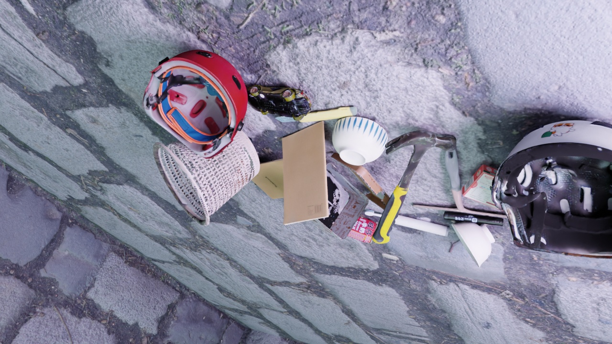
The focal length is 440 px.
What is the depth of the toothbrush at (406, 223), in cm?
115.7
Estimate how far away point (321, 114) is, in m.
0.93
